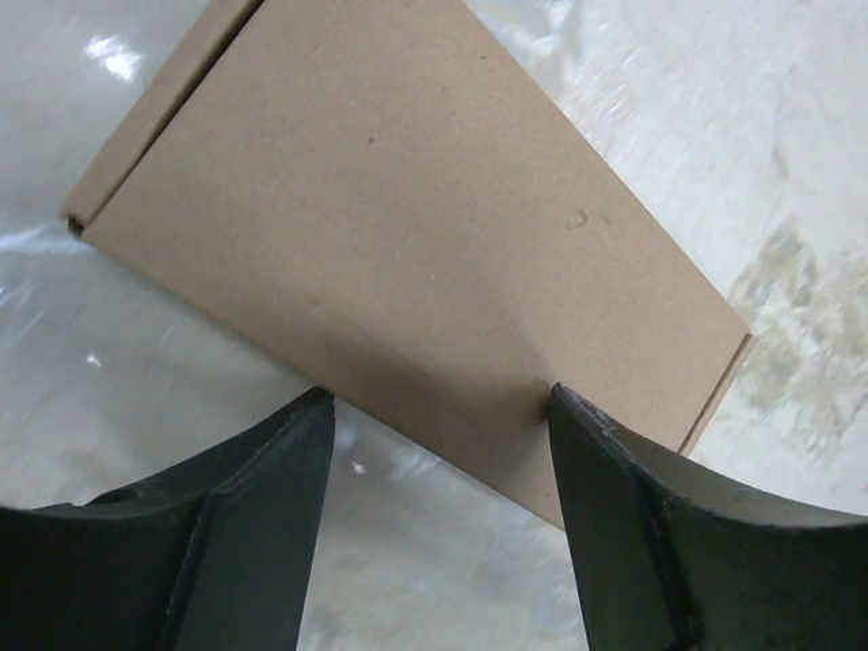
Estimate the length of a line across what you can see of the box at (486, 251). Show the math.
Physical span ≈ 19.2 cm
Endpoints: (171, 58), (719, 395)
Span in pixels = √((719 - 171)² + (395 - 58)²) = 643 px
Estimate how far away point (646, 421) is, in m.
0.176
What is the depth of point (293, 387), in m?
0.173
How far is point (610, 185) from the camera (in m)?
0.155
